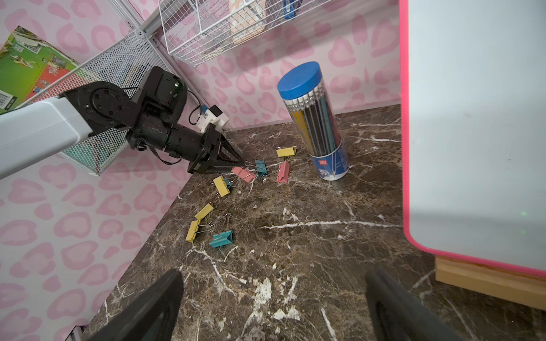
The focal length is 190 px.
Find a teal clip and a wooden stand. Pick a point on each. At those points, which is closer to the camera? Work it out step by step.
Teal clip: pixel (222, 239), depth: about 42.6 cm
Wooden stand: pixel (475, 274), depth: about 17.9 cm
Compare the depths: 17.9 < 42.6
Closer: wooden stand
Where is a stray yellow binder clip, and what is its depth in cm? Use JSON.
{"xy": [190, 237], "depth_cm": 48.0}
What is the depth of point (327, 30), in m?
0.421
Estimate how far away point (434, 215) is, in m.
0.192
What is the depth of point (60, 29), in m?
0.485
